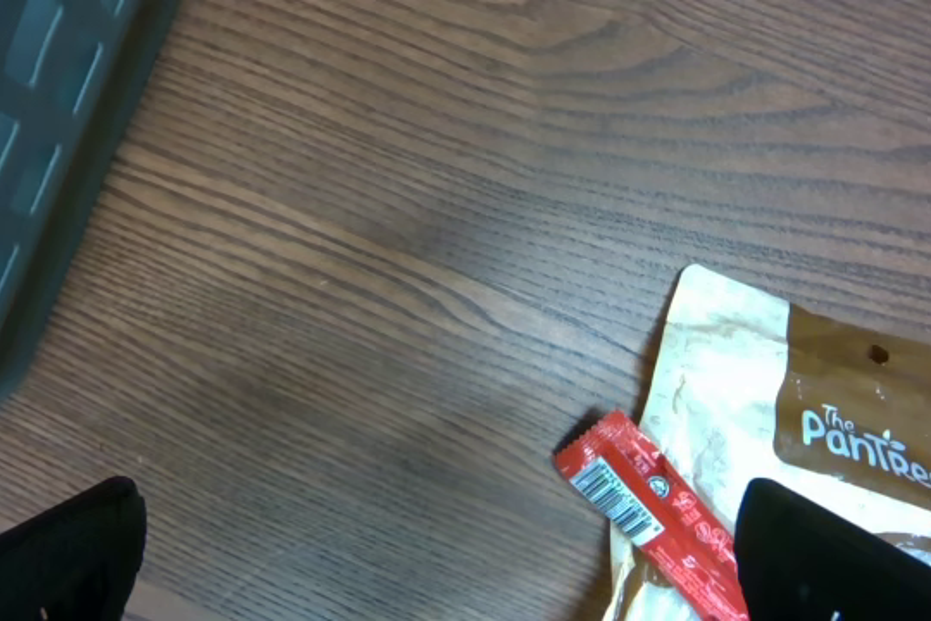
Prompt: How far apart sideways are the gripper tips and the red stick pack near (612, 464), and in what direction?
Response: 67 mm to the right

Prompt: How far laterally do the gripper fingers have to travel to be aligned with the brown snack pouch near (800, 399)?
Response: 133 mm to the right

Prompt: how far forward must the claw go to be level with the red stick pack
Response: 90 mm

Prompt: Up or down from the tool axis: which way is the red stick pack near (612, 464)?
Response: down

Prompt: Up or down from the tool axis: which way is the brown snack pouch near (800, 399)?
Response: down

